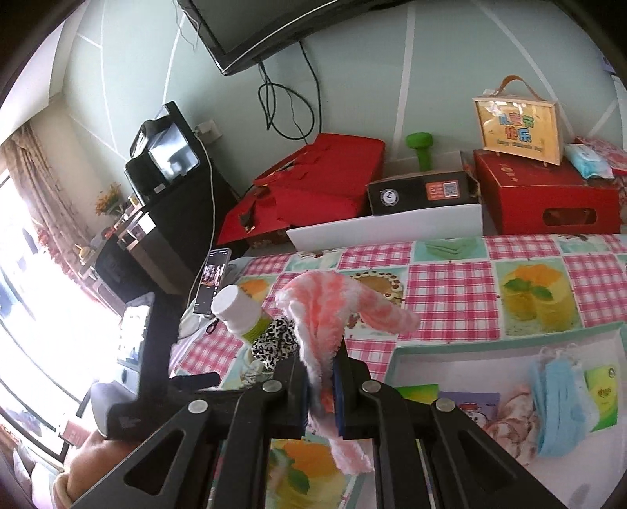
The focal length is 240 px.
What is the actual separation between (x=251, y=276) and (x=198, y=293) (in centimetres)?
13.8

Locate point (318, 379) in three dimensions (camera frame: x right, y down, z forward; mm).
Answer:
(0, 43, 93)

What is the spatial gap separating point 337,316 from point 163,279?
101.5 cm

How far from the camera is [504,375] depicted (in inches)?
6.53

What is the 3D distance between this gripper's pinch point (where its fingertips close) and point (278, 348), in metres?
0.189

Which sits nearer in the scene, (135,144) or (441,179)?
(441,179)

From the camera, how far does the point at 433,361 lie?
8.55 inches

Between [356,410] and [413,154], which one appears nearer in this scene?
[356,410]

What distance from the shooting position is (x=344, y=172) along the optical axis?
1.520 feet

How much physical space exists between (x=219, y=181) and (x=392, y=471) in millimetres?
864

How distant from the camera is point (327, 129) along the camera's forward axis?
606 millimetres

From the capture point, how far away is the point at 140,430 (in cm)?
9.4

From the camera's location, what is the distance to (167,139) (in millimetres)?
657

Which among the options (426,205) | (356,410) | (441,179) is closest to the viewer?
(356,410)

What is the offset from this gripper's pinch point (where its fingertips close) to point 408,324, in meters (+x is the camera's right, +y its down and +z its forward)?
(0.055, -0.006, 0.012)

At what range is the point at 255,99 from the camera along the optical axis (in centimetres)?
59.5

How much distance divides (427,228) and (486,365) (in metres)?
0.258

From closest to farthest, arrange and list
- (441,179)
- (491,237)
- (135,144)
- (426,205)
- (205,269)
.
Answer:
(491,237) → (441,179) → (426,205) → (205,269) → (135,144)

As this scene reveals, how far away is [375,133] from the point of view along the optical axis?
566mm

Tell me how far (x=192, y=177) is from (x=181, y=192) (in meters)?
0.065

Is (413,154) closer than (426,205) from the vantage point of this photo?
No

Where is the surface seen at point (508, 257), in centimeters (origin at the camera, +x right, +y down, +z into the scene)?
(26.0, -2.5, 25.3)

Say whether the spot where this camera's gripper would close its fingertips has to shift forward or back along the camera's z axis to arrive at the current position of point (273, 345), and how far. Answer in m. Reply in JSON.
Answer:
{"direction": "forward", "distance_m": 0.175}

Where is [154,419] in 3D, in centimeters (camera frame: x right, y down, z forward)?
(-10.3, 9.1, 10.7)

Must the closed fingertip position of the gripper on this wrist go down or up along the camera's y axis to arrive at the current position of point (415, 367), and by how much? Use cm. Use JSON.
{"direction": "down", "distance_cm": 5.9}

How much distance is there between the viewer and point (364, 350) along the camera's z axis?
27.3 cm

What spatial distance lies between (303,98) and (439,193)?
0.492 meters
